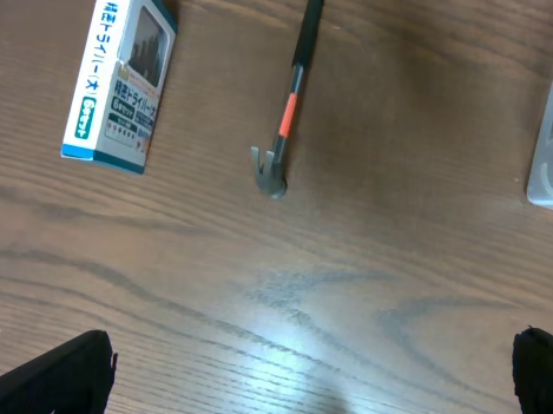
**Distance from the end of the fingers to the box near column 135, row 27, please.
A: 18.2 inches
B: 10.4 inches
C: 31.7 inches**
B

